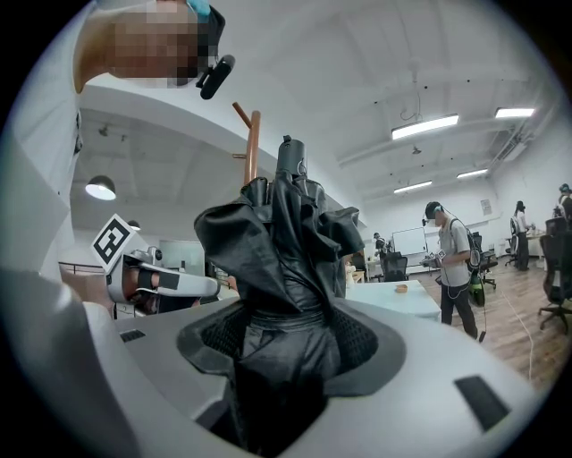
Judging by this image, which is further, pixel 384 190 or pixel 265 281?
pixel 384 190

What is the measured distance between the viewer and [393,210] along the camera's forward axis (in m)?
4.587

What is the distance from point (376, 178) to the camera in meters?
4.024

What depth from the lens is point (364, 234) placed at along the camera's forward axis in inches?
211.80

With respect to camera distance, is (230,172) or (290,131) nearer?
(290,131)

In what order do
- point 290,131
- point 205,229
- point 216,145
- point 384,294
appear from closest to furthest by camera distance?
point 205,229 < point 216,145 < point 384,294 < point 290,131

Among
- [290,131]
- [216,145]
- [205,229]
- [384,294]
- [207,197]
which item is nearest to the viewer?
[205,229]

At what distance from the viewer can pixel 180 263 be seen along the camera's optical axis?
4485mm

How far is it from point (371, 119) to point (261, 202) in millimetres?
3372

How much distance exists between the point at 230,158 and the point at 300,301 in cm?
337.2

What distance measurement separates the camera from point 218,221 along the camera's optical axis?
8.2 centimetres

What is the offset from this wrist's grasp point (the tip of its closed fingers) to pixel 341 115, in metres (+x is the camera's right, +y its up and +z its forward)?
(1.008, 2.197, 1.899)

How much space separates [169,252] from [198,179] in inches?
130.36

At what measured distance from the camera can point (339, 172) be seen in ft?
10.695

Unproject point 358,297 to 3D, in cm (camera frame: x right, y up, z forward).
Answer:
(76.0, -74.0, 127.8)

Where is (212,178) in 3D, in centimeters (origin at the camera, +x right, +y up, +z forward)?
(-207.5, 137.9, 324.5)

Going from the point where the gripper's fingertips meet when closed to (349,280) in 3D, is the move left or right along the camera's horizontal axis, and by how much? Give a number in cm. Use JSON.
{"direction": "right", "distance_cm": 83.1}

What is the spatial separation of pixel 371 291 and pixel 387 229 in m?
4.518

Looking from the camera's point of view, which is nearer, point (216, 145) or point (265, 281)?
point (265, 281)

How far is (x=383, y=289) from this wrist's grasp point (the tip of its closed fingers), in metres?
1.832

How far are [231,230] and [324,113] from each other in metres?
2.896

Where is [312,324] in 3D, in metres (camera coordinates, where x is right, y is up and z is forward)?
(0.018, -0.074, 0.091)

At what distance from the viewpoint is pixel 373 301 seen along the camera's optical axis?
1.113 metres

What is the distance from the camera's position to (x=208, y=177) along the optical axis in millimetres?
3177

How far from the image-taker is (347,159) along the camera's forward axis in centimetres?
315.1

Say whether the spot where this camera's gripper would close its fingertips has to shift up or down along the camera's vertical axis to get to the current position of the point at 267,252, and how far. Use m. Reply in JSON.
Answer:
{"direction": "up", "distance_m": 0.037}

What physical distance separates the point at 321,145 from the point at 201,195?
3.844m
